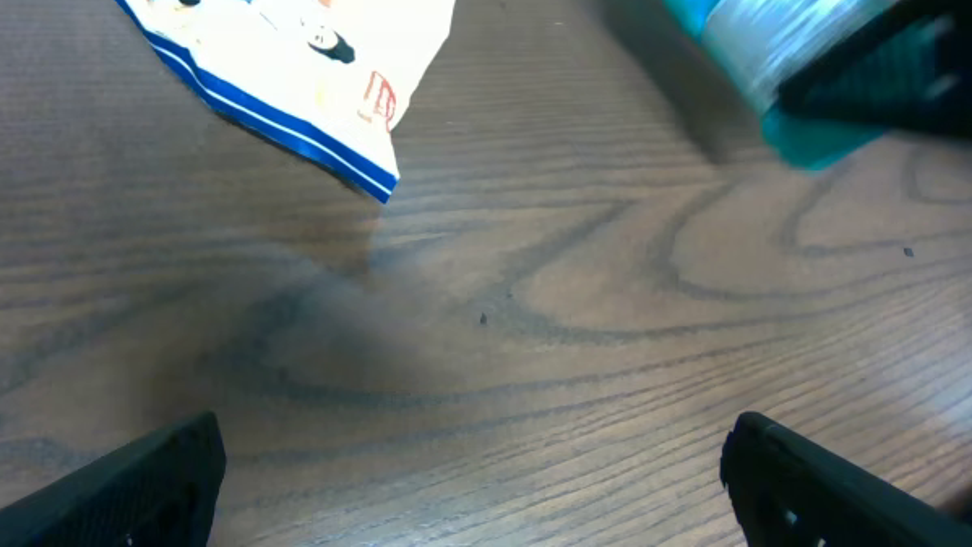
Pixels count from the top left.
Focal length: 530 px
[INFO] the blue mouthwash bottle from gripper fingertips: 26 cm
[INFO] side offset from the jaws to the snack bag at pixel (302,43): 6 cm to the left
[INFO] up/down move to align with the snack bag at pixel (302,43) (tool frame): 6 cm up
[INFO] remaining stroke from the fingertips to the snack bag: 13 cm
